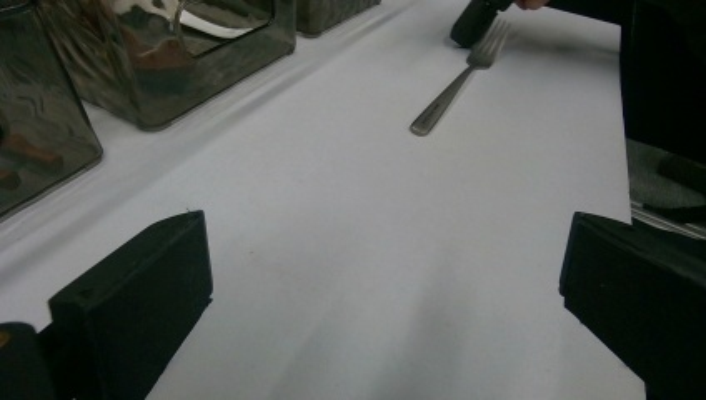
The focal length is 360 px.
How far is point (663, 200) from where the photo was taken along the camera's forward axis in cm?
108.7

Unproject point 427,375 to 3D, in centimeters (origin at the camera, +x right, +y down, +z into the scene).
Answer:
(2.7, 6.5, 13.3)

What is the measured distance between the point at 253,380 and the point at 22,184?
135mm

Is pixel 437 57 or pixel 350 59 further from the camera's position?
pixel 437 57

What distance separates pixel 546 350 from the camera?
0.477 ft

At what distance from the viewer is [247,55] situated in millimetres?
249

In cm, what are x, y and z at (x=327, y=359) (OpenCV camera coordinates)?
(-1.0, 5.9, 13.3)

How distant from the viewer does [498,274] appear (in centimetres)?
16.9

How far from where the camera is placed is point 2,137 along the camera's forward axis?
0.473ft

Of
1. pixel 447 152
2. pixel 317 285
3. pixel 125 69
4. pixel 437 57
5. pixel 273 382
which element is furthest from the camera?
pixel 437 57

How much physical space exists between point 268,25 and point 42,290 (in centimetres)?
20.6

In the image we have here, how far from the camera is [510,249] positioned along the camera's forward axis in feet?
0.591

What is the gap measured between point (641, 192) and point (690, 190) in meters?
0.168

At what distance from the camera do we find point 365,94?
0.871 ft

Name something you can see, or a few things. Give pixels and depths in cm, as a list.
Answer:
- fork (450, 89): 28.3 cm

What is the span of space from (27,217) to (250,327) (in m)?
0.115

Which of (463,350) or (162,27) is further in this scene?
(162,27)

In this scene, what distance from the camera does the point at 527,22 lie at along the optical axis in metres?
0.421
